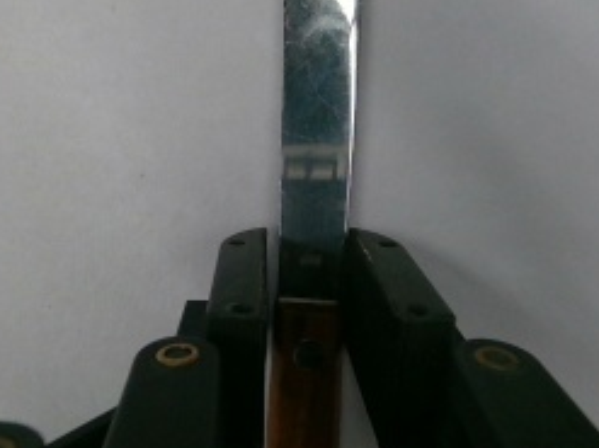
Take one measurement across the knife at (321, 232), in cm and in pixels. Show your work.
Actual span: about 1.1 cm
Opposite edges: (279, 231), (345, 233)
Span in pixels = sqrt((345 - 279)^2 + (233 - 231)^2) = 66 px
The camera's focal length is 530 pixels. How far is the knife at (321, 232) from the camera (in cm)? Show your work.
Distance from the camera = focal length * actual span / span in pixels = 530 * 1.1 / 66 = 8.8 cm
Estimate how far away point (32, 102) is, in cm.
10.5
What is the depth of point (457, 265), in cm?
10.7
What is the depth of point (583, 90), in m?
0.10
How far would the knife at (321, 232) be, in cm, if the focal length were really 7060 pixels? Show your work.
Distance from the camera = focal length * actual span / span in pixels = 7060 * 1.1 / 66 = 117.7 cm
